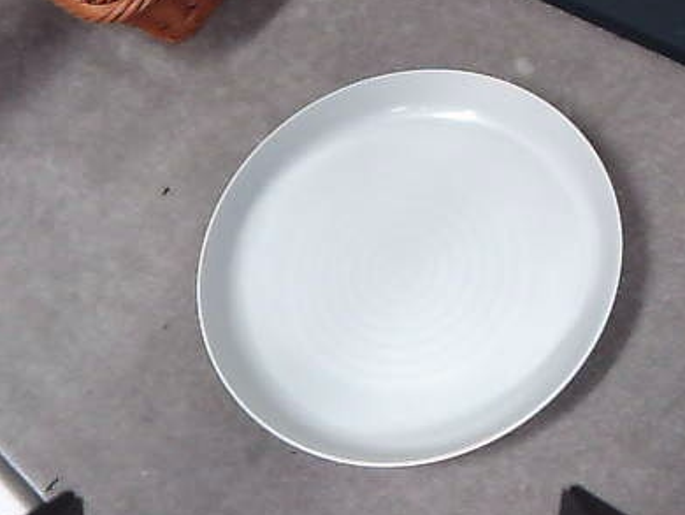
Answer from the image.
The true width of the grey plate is 0.19 m.
